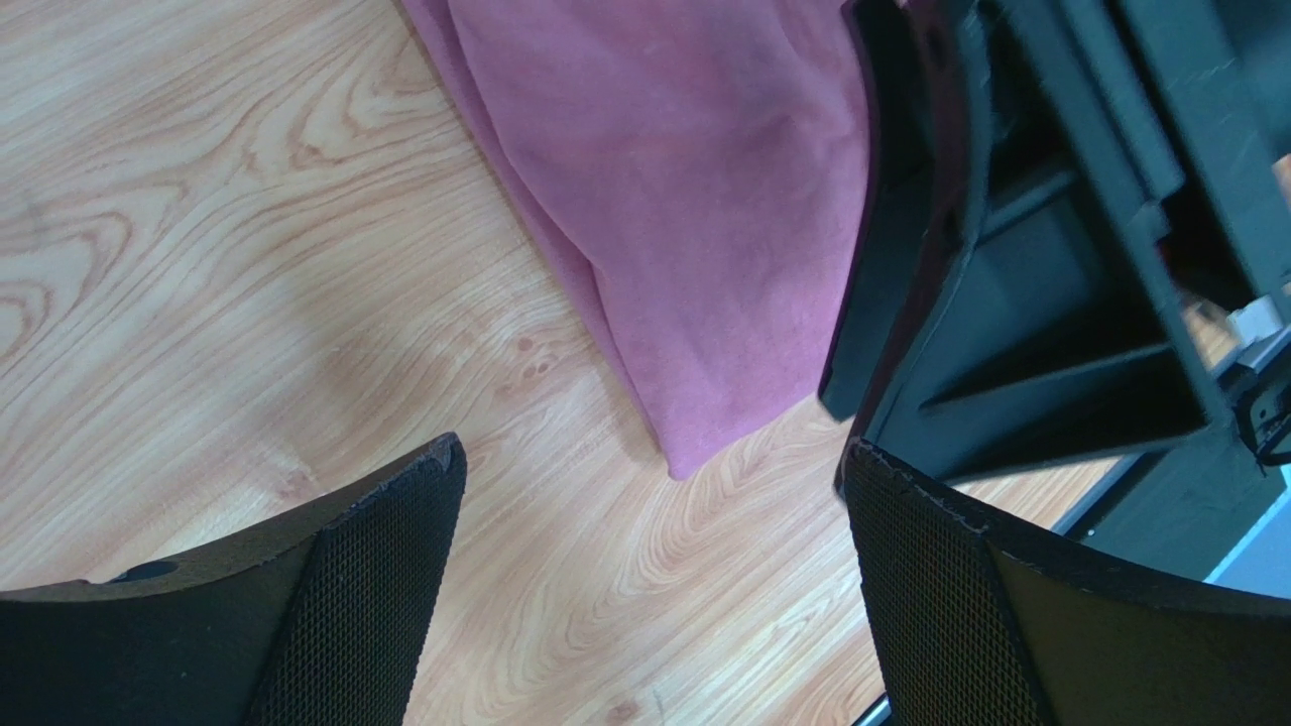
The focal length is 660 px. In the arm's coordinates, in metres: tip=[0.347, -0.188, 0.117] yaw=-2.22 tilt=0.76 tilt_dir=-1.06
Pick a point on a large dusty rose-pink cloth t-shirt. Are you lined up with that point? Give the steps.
Large dusty rose-pink cloth t-shirt: at (683, 183)
Spot straight below the gripper: (552, 367)
Offset right in the picture ~ 0.052 m
Offset up in the picture ~ 0.069 m
Picture right, in the arm's axes = (cos(yaw), sin(yaw)) = (cos(-2.22), sin(-2.22)) = (-0.605, -0.797)
Picture up, in the arm's axes = (-sin(yaw), cos(yaw)) = (0.797, -0.605)
Move = offset right * picture right + offset up * picture up = 0.052 * (-0.605, -0.797) + 0.069 * (0.797, -0.605) = (0.024, -0.083) m
New position = tip + move = (0.347, -0.188) + (0.024, -0.083) = (0.371, -0.271) m
Length of the move = sqrt(0.024**2 + (-0.083)**2) = 0.086 m
Lined up (within 0.02 m)? 0.086 >= 0.02, so no
